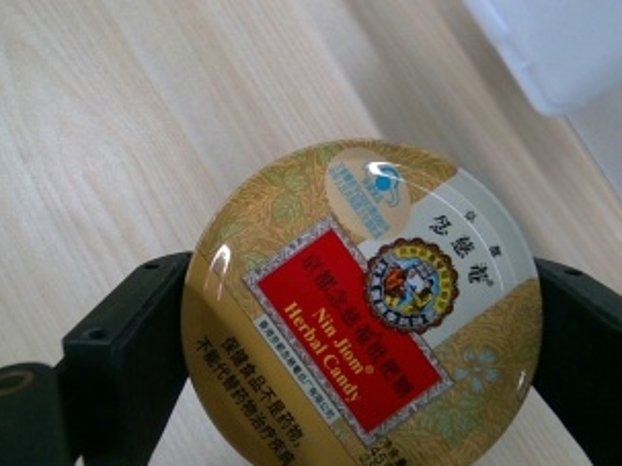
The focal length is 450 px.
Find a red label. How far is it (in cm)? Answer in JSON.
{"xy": [378, 370], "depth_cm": 7.3}
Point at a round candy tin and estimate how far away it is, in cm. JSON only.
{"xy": [362, 317], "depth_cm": 7.3}
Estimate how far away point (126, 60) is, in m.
0.17
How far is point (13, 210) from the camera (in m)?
0.17
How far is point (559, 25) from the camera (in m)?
0.10
